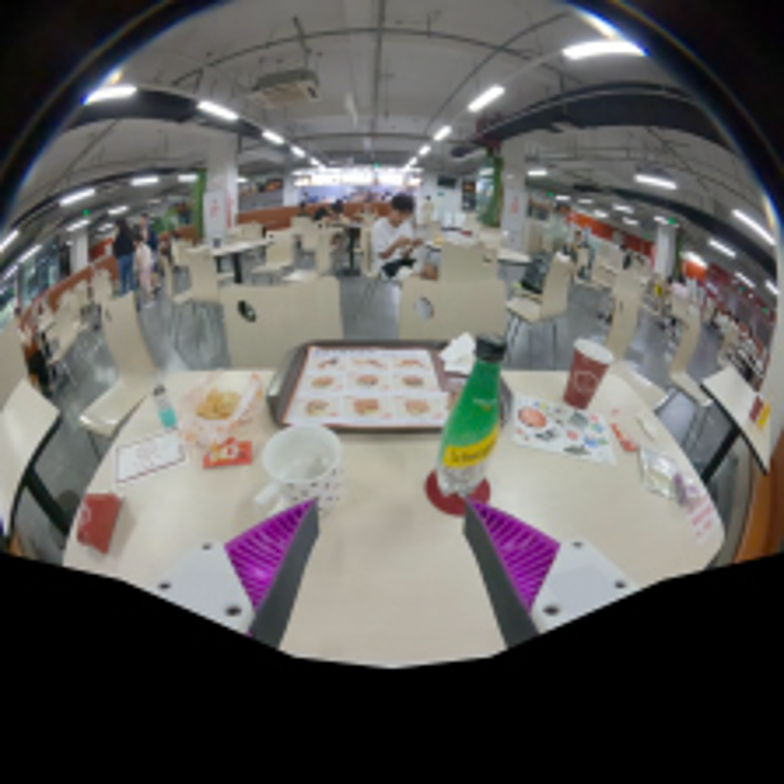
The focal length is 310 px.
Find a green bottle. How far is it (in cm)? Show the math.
Position in the image: (474, 421)
Opposite edges: (451, 408), (498, 424)
Size in pixels = √((498 − 451)² + (424 − 408)²) = 50 px
Actual size ≈ 4.5 cm
Distance = focal length × actual size ÷ size in pixels = 310 × 4.5 ÷ 50 = 27.9 cm
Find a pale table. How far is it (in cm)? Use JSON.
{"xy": [379, 561], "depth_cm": 29.8}
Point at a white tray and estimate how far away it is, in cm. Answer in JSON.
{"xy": [369, 386], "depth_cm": 56.5}
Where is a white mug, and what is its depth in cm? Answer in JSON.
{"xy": [306, 460], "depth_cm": 36.9}
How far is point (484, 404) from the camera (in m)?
0.253
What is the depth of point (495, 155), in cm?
461.4
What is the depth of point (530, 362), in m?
2.307
